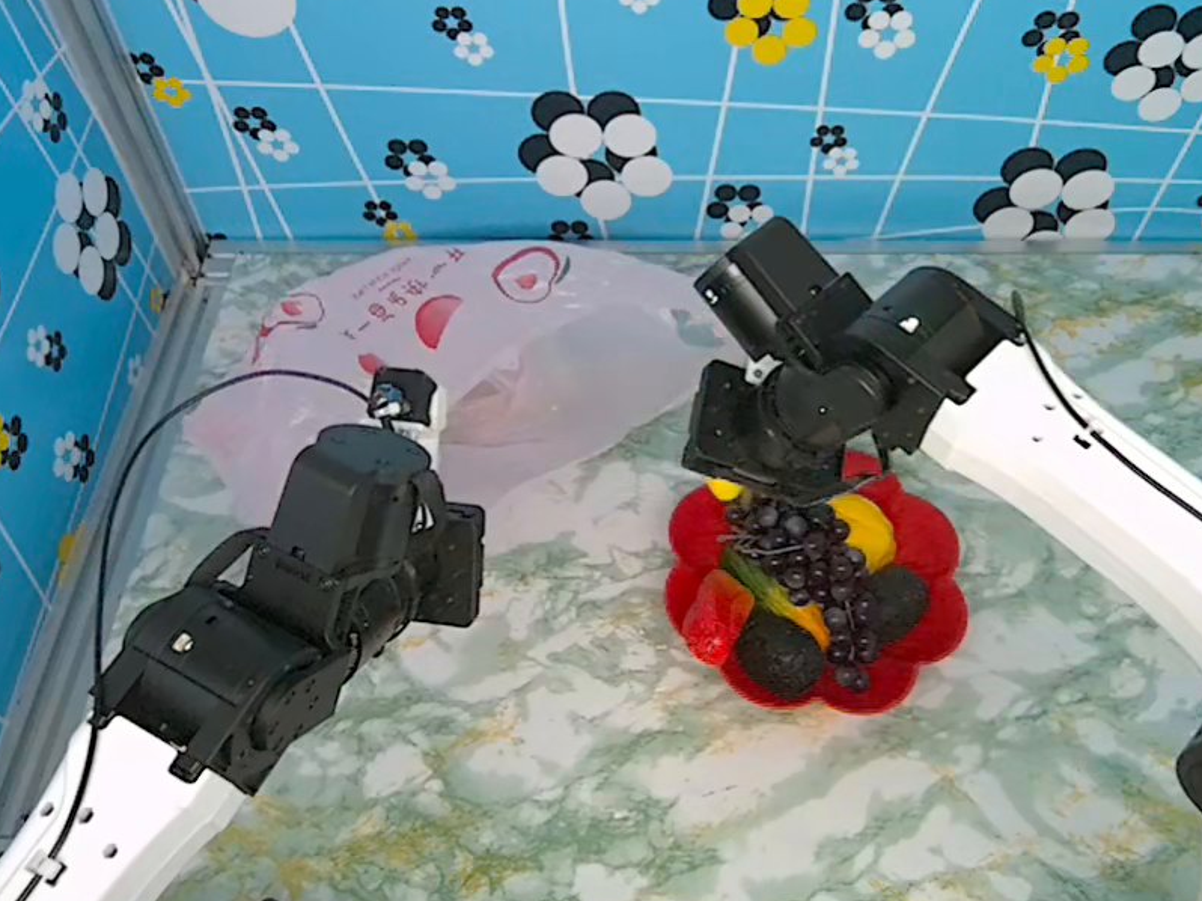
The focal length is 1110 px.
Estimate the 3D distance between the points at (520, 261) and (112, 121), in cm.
45.9
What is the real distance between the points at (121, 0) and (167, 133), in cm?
15.4
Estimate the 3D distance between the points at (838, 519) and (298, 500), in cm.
52.6
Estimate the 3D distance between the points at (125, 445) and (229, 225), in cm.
27.6
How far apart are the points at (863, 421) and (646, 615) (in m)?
0.466
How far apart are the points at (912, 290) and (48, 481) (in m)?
0.850
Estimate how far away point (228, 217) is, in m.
1.242
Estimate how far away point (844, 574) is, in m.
0.879
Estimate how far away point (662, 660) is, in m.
0.932
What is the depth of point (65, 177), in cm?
104.1
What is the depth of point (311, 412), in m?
0.895
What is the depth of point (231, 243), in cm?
127.5
